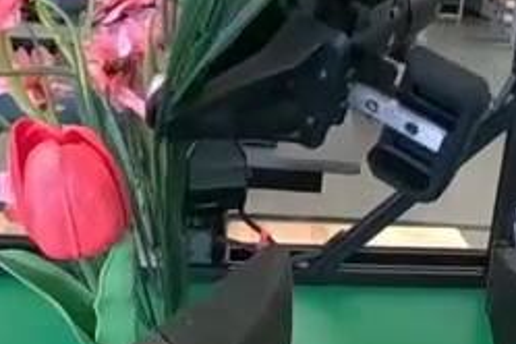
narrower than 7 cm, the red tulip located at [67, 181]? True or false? true
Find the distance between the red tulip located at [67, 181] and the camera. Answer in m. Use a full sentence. Looking through the camera, the red tulip located at [67, 181] is about 0.202 m away.
